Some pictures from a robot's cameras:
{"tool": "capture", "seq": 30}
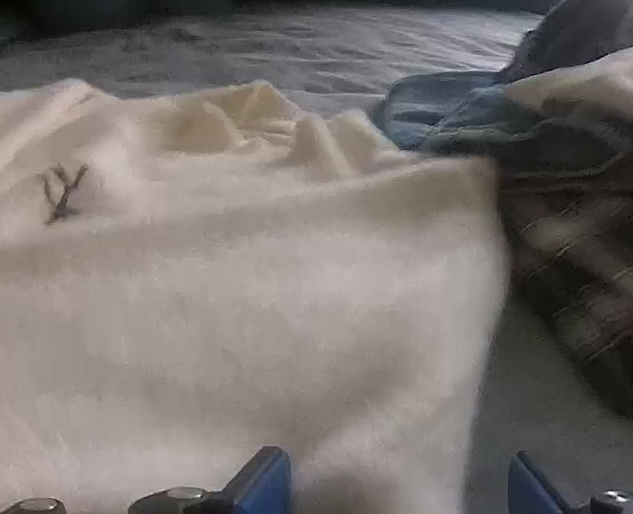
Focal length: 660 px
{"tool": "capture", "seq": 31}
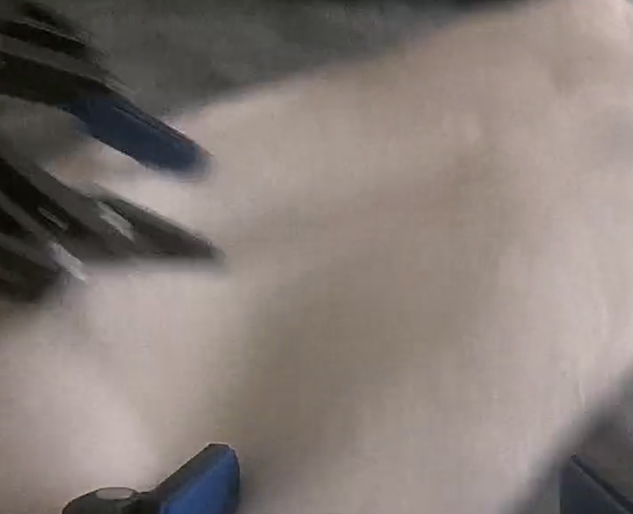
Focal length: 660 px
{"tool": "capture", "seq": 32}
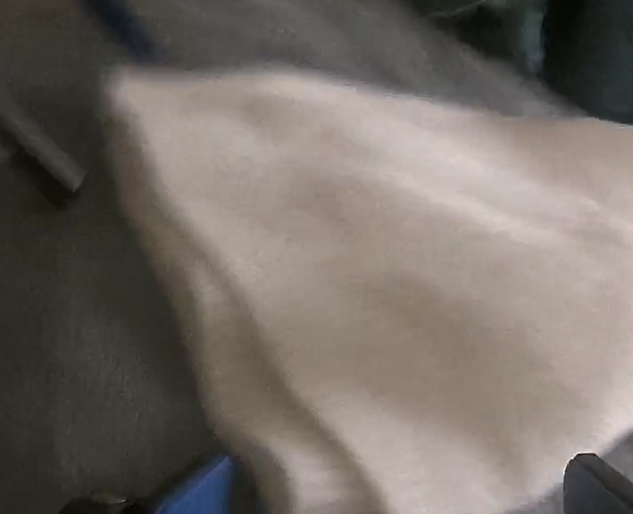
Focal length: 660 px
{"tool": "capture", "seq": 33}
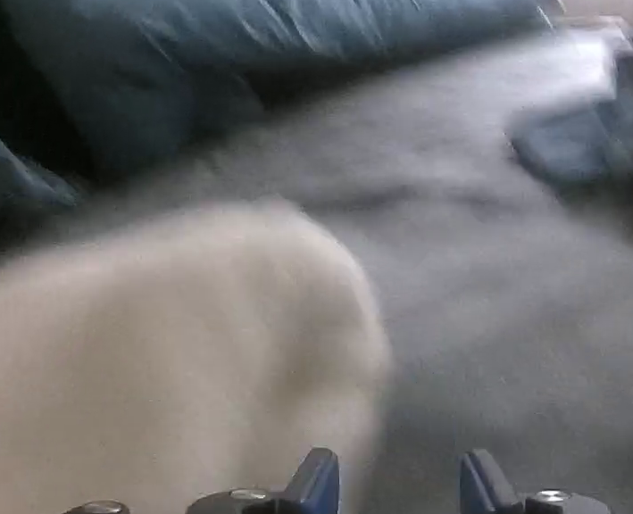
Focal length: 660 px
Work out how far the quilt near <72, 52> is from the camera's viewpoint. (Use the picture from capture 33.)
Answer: 25.4 inches
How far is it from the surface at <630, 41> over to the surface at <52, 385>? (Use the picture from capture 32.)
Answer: 27.0 inches
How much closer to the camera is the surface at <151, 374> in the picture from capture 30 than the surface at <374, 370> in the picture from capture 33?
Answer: 2.2 inches
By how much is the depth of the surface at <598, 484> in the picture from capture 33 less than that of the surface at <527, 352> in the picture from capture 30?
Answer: 2.5 inches
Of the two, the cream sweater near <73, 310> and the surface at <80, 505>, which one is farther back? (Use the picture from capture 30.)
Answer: the cream sweater near <73, 310>
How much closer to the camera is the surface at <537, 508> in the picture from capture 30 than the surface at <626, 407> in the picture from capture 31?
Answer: 5.2 inches
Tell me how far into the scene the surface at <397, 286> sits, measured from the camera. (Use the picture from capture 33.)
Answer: 13.4 inches
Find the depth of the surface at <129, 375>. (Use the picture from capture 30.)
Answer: 7.0 inches
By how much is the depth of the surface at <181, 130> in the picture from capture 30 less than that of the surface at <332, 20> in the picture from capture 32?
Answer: 3.4 inches
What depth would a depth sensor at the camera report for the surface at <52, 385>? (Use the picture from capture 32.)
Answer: 6.8 inches
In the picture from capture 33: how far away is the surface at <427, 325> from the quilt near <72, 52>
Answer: 20.7 inches
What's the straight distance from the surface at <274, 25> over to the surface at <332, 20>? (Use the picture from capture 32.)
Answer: 3.2 inches
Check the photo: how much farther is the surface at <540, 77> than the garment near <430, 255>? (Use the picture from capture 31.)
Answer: 4.5 inches
